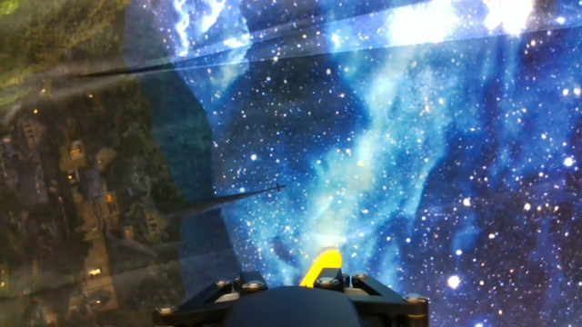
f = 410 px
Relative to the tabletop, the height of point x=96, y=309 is 0.0 cm.
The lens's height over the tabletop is 28.9 cm.
